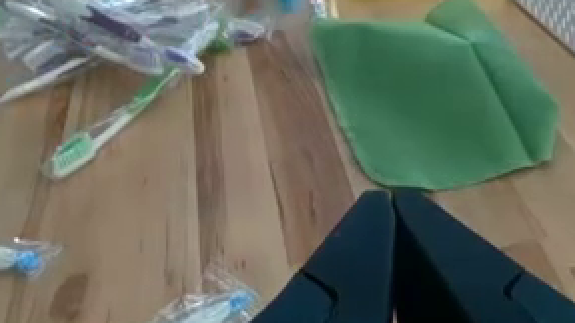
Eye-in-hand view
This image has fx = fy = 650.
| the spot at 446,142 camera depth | 15 inches |
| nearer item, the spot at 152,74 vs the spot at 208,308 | the spot at 208,308 |
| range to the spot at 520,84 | 15 inches |
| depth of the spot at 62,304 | 13 inches |
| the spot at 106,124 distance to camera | 17 inches |
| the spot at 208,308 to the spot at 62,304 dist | 3 inches |
